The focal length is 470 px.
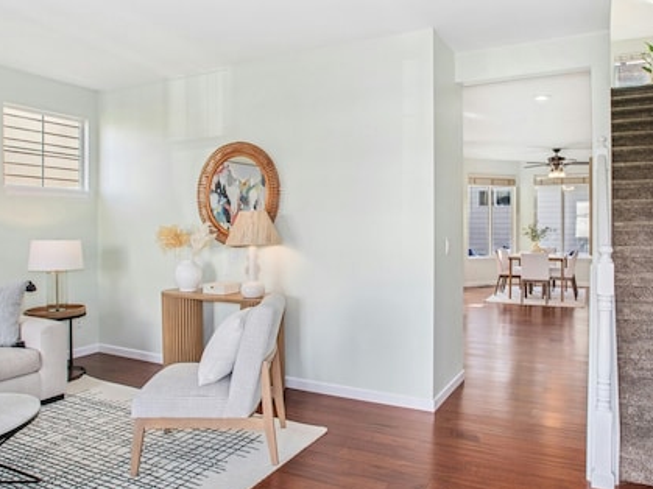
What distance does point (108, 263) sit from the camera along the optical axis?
5.18m

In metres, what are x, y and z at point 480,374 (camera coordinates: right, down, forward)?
(1.39, 1.17, 4.07)

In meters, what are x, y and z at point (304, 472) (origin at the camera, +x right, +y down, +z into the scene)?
(-0.10, 1.21, 2.53)

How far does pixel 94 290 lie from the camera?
5234 millimetres

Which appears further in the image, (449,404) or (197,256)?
(197,256)

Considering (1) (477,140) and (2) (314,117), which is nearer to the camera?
(2) (314,117)

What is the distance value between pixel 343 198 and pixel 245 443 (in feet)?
6.03

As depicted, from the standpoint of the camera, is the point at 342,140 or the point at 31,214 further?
the point at 31,214

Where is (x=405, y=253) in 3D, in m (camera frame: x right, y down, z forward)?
(0.60, 0.06, 3.42)

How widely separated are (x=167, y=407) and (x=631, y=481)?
2.42 metres

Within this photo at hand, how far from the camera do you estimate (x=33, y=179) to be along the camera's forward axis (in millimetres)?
4790

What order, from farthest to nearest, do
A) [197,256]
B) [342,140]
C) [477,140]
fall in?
1. [477,140]
2. [197,256]
3. [342,140]

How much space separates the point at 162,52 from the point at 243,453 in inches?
122

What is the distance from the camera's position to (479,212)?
985cm

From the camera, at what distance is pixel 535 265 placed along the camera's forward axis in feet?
25.2

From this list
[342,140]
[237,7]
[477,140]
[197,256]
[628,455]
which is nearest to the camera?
[628,455]

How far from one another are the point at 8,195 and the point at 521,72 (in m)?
4.49

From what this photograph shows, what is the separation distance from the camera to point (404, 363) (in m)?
3.44

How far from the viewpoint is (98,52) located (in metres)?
4.04

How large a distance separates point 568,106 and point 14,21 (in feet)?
17.7

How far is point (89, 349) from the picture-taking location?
519 cm

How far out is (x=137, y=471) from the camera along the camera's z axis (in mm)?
2586

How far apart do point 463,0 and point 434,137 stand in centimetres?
89
